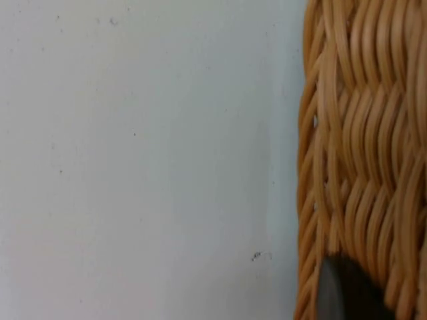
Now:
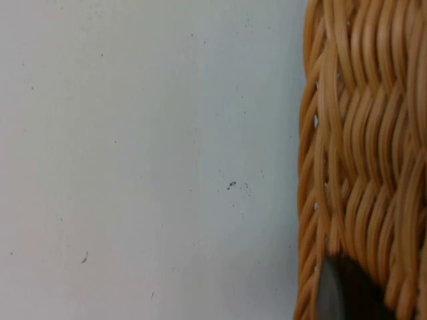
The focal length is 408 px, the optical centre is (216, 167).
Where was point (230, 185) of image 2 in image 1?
[253, 255]
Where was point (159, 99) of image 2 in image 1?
[187, 169]
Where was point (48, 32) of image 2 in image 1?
[77, 107]
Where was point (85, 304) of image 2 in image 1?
out of view
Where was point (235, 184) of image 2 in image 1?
[258, 253]
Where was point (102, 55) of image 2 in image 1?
[131, 127]
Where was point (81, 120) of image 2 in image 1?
[104, 196]
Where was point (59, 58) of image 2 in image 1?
[86, 133]
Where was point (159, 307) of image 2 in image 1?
out of view
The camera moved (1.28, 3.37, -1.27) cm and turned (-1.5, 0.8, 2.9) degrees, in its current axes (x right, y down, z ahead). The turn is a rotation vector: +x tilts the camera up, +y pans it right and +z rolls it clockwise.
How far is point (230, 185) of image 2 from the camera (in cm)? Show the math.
Match in image 1: (253, 255)
Lens distortion: small
Corrected for the turn = (253, 255) rotated by (1.5, -0.8, -2.9) degrees = (251, 242)
Parallax in y = 242 − 185 = 57 px
Pixels from centre = 242 − 167 = 75 px
Depth = (focal length × move down − pixels from centre × move ahead) ÷ parallax = (408 × 3.37 − 75 × (-1.27)) ÷ 57 = (1374.96 − (-95.25)) ÷ 57 = 1470.21 ÷ 57 = 25.8 cm
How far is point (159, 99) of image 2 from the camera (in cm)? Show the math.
Match in image 1: (187, 169)
Lens distortion: small
Corrected for the turn = (187, 169) rotated by (1.5, -0.8, -2.9) degrees = (181, 160)
Parallax in y = 160 − 99 = 61 px
Pixels from centre = 160 − 167 = -7 px
Depth = (focal length × move down − pixels from centre × move ahead) ÷ parallax = (408 × 3.37 − (-7) × (-1.27)) ÷ 61 = (1374.96 − 8.89) ÷ 61 = 1366.07 ÷ 61 = 22.4 cm
